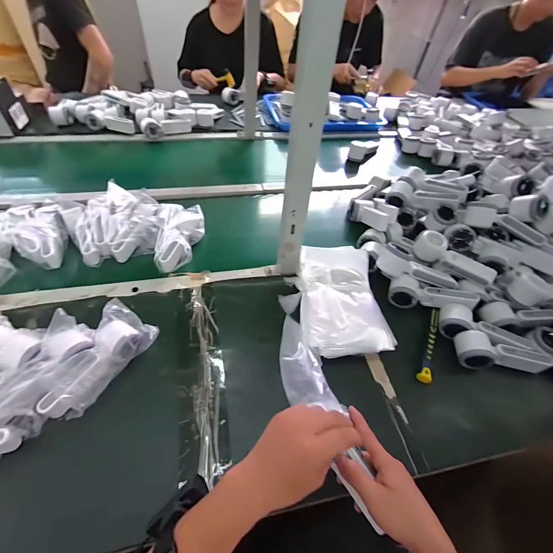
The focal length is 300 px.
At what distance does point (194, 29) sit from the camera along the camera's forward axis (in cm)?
136.3

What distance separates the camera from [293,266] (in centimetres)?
63.8

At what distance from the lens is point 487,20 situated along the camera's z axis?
1.362 m

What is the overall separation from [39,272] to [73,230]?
0.144 metres

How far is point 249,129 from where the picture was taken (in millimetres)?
1085

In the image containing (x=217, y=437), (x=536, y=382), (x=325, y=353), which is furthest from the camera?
(x=536, y=382)

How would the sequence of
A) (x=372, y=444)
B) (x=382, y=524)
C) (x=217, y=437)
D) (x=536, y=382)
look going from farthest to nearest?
(x=536, y=382)
(x=217, y=437)
(x=372, y=444)
(x=382, y=524)

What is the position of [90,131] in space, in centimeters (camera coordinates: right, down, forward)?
(-65.9, -51.5, 105.4)

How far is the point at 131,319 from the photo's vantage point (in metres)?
0.519

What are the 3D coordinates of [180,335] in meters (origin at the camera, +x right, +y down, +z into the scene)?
(-0.184, 0.113, 0.569)

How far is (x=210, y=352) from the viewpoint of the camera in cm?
54.2

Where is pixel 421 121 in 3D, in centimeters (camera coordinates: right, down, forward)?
(60.4, -64.4, 123.3)

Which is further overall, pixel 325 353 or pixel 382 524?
pixel 325 353

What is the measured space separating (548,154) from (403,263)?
0.850 m

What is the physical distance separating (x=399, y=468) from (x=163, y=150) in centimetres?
117.3

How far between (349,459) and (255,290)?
1.120 ft

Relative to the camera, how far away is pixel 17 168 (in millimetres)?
1091

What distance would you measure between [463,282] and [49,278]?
95.4 cm

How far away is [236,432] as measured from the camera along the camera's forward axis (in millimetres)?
461

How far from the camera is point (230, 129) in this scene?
112.0 centimetres

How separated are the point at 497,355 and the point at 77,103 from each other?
143.4cm

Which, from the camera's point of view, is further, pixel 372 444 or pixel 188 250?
pixel 188 250

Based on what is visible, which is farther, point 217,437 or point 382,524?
point 217,437
